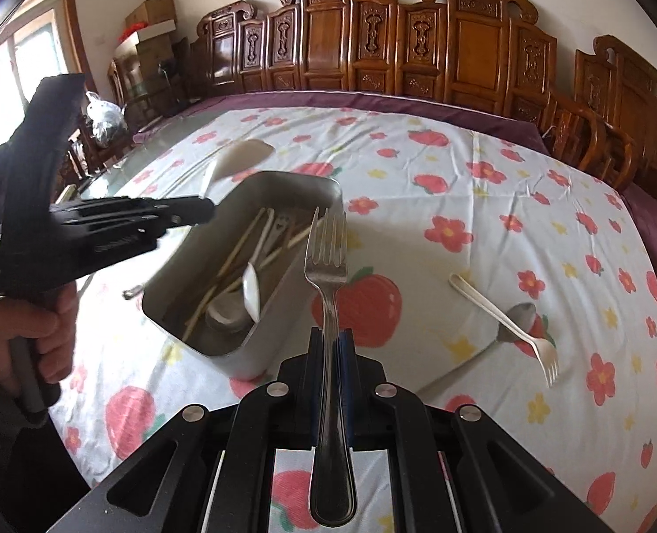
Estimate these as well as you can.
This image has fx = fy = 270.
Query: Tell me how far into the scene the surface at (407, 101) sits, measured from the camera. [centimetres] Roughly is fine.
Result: around 91 cm
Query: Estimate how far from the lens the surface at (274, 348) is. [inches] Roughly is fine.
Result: around 8 in
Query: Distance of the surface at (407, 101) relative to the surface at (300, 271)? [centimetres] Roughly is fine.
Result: around 102 cm
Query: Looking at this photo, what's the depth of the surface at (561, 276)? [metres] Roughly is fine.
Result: around 0.23 m
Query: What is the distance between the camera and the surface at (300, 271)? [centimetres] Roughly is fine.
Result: around 22 cm
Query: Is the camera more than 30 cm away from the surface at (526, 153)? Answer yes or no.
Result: yes
